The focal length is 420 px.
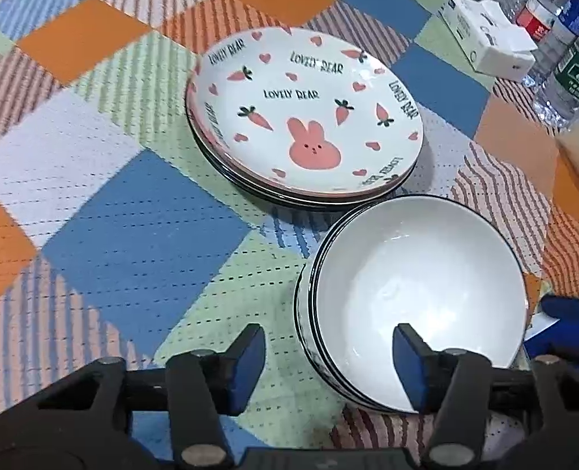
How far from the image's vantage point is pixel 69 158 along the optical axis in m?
0.317

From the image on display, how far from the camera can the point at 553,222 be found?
395 mm

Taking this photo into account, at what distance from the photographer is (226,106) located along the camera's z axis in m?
0.336

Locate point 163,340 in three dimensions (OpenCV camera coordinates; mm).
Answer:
(-84, 69, 264)

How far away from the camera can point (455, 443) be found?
0.199 ft

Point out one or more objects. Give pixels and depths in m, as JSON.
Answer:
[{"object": "white box", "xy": [489, 35], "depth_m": 0.477}, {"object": "checked tablecloth", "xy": [104, 224], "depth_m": 0.296}]

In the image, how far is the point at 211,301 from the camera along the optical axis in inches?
11.23

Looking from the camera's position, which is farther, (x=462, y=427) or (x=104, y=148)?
(x=104, y=148)

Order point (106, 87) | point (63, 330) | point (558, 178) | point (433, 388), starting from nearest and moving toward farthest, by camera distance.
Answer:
point (433, 388), point (63, 330), point (106, 87), point (558, 178)

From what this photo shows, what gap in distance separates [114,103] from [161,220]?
136 millimetres

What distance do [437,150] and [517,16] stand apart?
0.341 m

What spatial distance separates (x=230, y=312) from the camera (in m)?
0.283

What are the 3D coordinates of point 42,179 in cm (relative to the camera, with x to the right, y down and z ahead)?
(-20.3, -4.5, 30.2)

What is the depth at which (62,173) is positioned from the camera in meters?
0.308

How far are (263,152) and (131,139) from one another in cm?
11.8

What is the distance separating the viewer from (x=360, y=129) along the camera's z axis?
363 mm

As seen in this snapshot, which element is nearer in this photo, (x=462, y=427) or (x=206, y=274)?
(x=462, y=427)

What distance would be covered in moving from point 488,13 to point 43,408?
669mm
